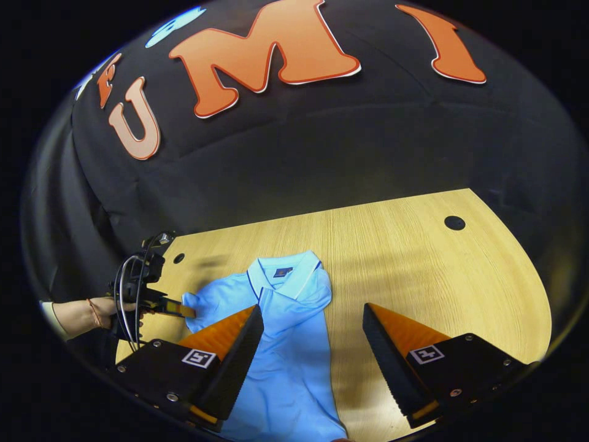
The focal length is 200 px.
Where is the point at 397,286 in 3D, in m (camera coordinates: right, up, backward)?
(0.172, -0.126, -0.283)

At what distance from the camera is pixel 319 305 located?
29.0 cm

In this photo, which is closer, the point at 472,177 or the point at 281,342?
the point at 281,342

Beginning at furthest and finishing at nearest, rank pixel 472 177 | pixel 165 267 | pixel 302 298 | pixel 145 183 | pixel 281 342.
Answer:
pixel 165 267 > pixel 145 183 > pixel 472 177 > pixel 302 298 > pixel 281 342

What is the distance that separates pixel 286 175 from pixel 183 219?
1.396ft

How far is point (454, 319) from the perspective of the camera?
0.607 ft

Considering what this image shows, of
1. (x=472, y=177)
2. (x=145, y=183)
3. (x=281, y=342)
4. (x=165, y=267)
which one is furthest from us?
(x=165, y=267)

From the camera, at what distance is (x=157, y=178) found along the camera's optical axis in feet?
1.63

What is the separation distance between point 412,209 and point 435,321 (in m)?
0.33

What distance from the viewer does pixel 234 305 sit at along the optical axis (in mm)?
364

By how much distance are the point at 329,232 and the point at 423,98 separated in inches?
16.30

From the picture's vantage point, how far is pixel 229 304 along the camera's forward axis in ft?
1.21

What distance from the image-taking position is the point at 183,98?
31.8cm

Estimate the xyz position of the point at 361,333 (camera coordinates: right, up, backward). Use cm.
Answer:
(9.8, -19.0, -23.8)

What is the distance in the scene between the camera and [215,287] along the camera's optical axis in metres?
0.41

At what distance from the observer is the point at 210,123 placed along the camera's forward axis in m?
0.37

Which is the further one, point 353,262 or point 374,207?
point 374,207

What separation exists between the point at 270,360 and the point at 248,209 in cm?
45.3

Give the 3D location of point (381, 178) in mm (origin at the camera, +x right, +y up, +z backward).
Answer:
(215, 120, -445)

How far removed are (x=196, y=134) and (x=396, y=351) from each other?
53.8cm

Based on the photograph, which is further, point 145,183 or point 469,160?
point 145,183

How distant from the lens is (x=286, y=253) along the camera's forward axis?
1.515ft

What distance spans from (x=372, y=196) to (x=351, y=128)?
21.8 centimetres
